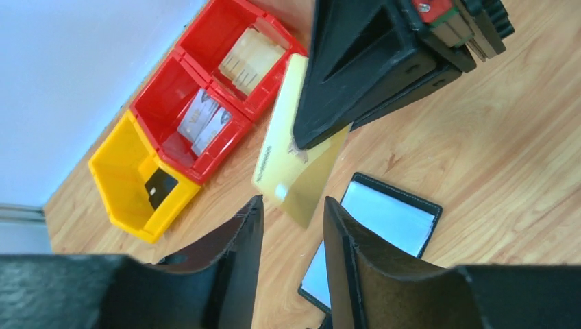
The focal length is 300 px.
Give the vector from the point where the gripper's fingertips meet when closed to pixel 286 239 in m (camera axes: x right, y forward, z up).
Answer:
(-0.010, 0.224, -0.073)

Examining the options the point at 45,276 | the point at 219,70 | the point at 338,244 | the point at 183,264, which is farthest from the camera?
the point at 219,70

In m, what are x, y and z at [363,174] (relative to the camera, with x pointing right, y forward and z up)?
(0.079, 0.349, -0.008)

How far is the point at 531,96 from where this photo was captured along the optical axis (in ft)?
0.953

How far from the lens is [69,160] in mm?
667

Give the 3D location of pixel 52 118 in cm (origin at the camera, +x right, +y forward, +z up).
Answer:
(-49.4, 59.4, 10.0)

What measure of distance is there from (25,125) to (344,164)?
2.065ft

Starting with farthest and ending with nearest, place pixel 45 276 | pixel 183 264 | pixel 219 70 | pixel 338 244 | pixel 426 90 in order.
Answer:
1. pixel 219 70
2. pixel 426 90
3. pixel 338 244
4. pixel 183 264
5. pixel 45 276

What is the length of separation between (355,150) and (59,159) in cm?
67.0

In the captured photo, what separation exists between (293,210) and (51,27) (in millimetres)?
593

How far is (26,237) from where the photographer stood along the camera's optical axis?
64.3cm

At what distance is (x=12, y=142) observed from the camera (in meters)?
0.579

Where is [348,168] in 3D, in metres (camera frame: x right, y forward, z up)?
(0.064, 0.360, -0.002)

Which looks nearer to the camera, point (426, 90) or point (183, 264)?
point (183, 264)

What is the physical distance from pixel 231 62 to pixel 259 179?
364mm

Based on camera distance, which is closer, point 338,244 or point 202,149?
point 338,244

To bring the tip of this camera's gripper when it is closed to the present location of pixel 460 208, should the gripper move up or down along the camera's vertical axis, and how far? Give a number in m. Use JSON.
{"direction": "down", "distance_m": 0.024}

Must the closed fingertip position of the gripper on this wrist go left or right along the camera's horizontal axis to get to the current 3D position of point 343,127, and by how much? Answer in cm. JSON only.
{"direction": "right", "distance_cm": 2.4}

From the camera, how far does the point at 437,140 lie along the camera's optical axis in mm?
321

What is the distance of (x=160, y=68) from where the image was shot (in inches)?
18.26

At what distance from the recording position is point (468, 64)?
127 millimetres

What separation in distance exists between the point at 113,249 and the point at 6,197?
336mm

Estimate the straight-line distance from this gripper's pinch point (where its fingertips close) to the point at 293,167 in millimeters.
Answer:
25

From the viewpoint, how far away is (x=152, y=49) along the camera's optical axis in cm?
62.1

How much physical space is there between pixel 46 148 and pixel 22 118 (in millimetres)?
82

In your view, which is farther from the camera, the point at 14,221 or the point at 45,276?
the point at 14,221

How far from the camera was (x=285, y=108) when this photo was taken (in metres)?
0.169
